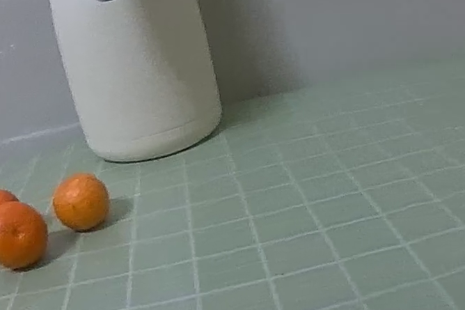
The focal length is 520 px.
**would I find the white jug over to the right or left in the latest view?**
left

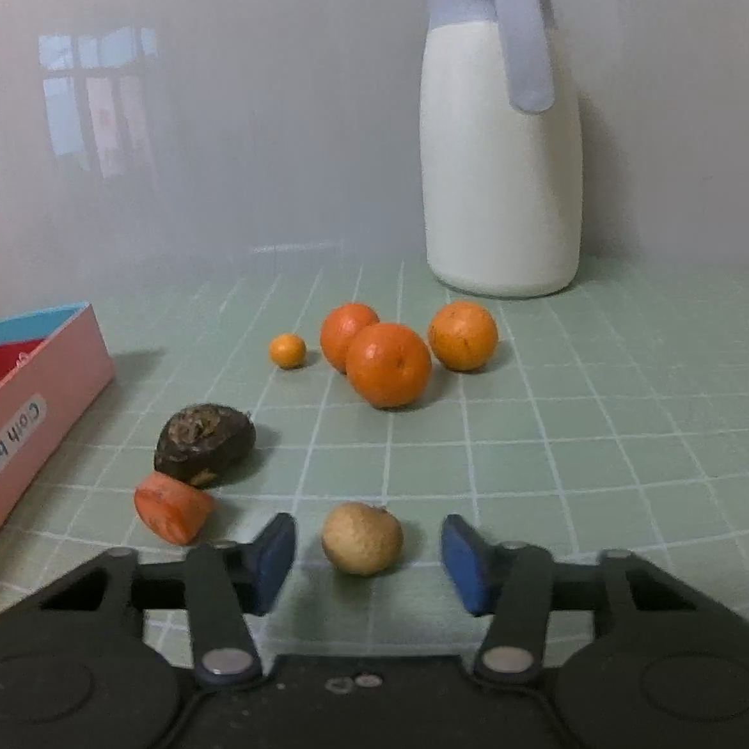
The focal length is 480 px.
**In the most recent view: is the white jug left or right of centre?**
right

